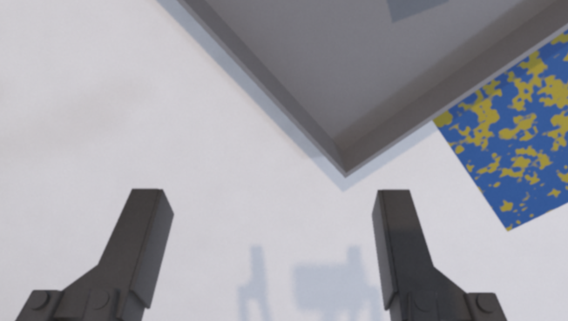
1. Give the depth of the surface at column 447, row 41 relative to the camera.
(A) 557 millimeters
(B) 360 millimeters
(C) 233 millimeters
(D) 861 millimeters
C
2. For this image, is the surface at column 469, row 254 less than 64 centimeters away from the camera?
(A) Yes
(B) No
A
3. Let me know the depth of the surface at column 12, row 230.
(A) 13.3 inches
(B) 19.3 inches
A
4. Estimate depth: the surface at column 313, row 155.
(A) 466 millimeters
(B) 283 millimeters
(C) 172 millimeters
B
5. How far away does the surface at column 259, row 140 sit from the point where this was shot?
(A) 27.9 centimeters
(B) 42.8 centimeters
A
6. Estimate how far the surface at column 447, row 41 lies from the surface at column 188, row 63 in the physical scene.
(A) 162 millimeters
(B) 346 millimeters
A
